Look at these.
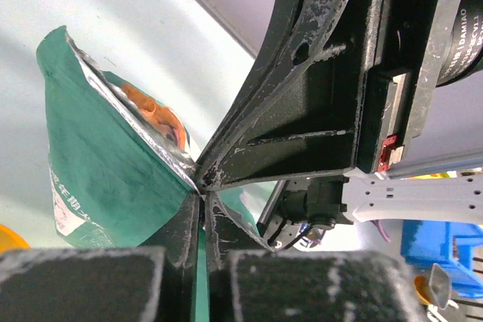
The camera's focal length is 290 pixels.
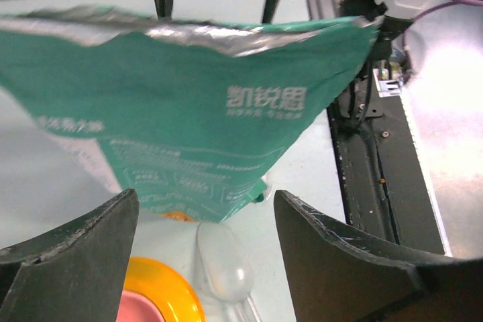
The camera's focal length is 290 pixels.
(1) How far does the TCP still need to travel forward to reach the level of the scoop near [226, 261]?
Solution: 2.7 inches
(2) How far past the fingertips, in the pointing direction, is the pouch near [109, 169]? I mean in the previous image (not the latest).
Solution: 0.5 inches
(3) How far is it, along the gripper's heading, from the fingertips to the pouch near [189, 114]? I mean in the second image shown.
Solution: 1.8 inches
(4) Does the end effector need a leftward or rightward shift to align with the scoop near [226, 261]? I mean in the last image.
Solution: Right
